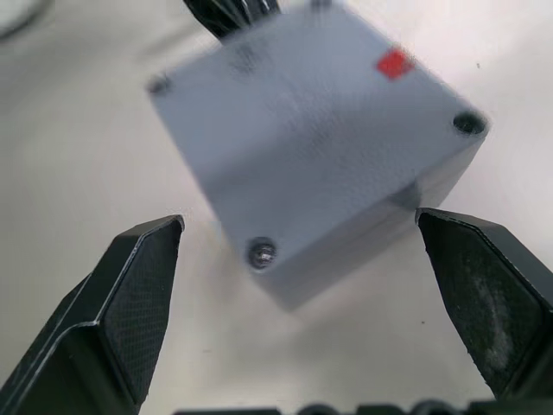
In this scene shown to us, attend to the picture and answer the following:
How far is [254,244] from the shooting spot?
0.278ft

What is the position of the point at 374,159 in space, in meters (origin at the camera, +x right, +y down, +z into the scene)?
(0.026, -0.012, 0.090)

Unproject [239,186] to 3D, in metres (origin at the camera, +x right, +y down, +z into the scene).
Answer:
(-0.010, -0.005, 0.093)

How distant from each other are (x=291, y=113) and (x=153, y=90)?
1.96 inches

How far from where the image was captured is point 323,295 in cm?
12.5

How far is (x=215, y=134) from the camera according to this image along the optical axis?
103mm

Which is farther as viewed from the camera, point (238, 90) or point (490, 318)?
point (238, 90)

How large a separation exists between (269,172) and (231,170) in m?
0.011

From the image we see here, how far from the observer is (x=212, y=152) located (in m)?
0.100

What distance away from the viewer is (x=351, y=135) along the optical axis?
0.311 feet

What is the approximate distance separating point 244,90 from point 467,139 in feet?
0.219

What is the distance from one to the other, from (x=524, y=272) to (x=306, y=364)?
0.079m

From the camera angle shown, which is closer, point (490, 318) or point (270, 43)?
point (490, 318)

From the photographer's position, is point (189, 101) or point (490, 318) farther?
point (189, 101)

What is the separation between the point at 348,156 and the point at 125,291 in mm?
63

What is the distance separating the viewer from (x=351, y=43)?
111mm

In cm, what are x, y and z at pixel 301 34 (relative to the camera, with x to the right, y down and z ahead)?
(0.9, -5.9, 11.6)

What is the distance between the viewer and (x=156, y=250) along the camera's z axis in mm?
84

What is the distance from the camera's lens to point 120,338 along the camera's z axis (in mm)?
62

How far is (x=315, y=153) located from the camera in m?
0.094
